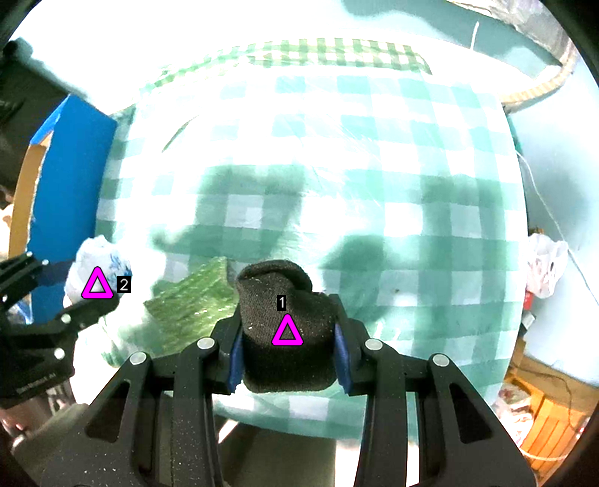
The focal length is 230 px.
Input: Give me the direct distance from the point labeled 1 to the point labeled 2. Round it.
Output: 5 inches
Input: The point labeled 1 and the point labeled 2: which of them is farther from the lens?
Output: the point labeled 2
